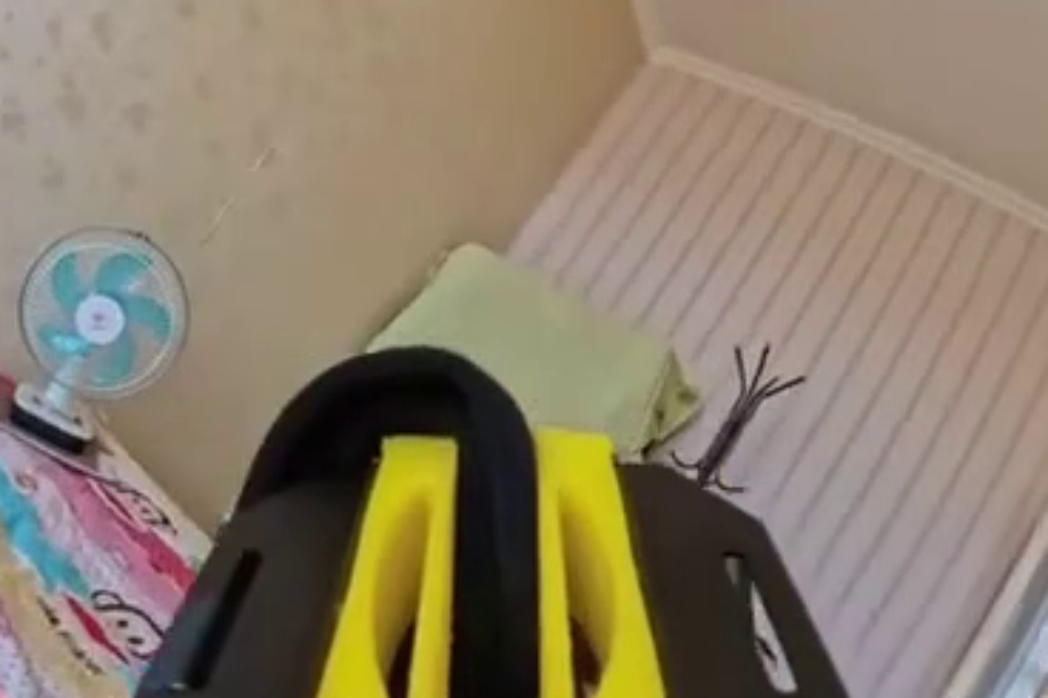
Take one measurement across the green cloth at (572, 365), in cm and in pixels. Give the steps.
Real span: about 95.0 cm
Edges: (421, 294), (684, 418)
Apparent span = sqrt((684 - 421)^2 + (418 - 294)^2) = 291 px
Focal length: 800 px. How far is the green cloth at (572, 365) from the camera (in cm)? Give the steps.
Distance from the camera = focal length * real span / apparent span = 800 * 95.0 / 291 = 261.2 cm
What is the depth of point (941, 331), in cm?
246.9
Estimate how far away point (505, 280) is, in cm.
258.8
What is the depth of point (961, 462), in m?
2.357
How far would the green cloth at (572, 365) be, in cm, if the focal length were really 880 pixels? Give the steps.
Distance from the camera = focal length * real span / apparent span = 880 * 95.0 / 291 = 287.3 cm
